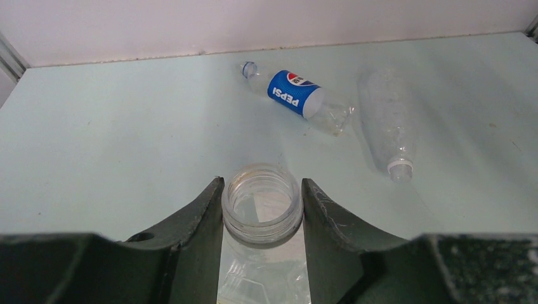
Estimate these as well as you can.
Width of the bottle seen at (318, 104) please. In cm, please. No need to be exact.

5 centimeters

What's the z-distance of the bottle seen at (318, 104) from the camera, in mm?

425 millimeters

